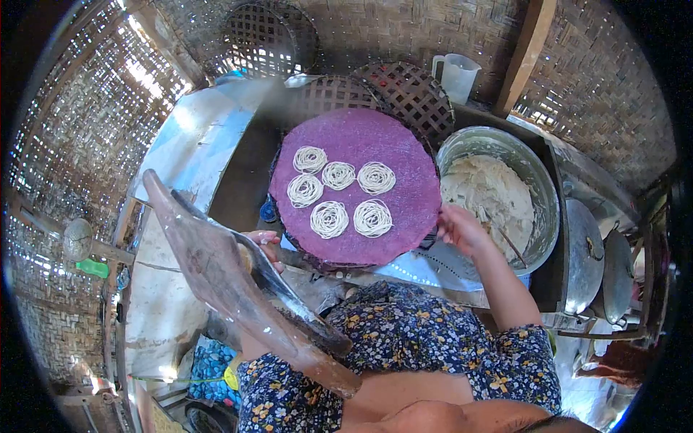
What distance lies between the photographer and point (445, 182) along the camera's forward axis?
63.2cm

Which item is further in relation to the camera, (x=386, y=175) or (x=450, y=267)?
(x=450, y=267)

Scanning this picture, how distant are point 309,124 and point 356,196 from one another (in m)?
0.24

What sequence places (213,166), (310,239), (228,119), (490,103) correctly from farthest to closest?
(490,103)
(228,119)
(213,166)
(310,239)

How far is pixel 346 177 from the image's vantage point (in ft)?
1.55

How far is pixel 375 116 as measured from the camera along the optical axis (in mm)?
508

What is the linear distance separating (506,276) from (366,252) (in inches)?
10.50

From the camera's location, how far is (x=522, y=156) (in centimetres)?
51.5

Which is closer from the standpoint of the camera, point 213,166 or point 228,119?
point 213,166

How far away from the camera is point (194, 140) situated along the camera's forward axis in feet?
1.86

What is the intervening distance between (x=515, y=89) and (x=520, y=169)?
26.3 cm

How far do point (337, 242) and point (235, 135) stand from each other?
41.4cm

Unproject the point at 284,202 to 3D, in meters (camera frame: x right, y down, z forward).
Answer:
(-0.136, -0.034, 0.473)

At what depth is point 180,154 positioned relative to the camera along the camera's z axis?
1.853 feet

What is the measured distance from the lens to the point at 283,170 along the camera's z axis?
50.0 cm

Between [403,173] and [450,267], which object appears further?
[450,267]

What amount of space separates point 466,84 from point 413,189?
44.5 cm

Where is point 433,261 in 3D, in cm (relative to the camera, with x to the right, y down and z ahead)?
(24.8, 12.4, 59.1)

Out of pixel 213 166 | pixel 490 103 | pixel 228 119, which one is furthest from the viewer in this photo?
pixel 490 103

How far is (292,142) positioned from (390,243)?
1.108 feet

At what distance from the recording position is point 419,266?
592 mm

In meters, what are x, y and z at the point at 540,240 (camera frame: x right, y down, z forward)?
(0.544, 0.063, 0.443)

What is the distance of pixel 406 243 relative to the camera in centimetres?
40.0
